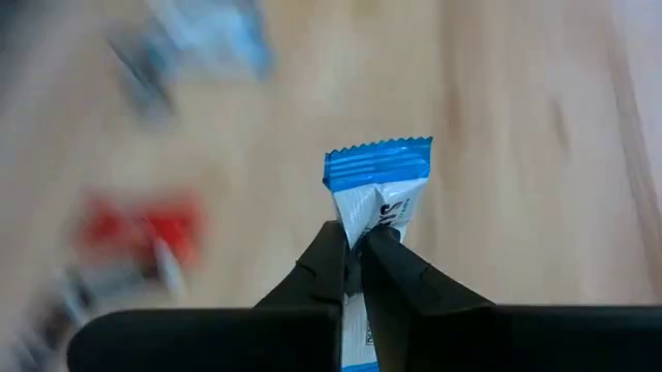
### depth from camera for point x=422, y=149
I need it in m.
0.094 m

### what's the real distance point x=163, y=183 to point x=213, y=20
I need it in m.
0.140 m

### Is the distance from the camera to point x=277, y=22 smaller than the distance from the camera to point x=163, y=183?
no

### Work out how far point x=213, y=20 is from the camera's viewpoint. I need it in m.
0.270 m

